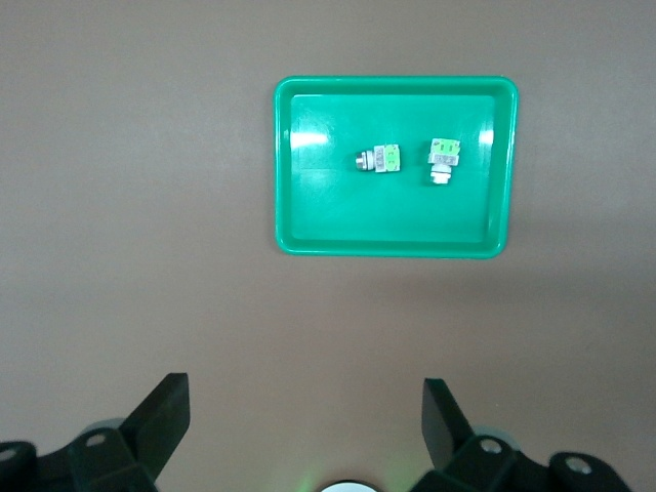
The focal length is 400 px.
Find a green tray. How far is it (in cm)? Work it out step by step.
Location: (390, 221)
Endpoints: (273, 166), (511, 168)
Size in pixels = √((511 − 273)² + (168 − 166)²) = 238 px
Physical size ≈ 33.9 cm
Depth = focal length × physical size / size in pixels = 400 × 33.9 / 238 = 57.0 cm
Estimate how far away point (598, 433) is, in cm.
65.2
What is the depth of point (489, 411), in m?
0.65
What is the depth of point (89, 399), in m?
0.68
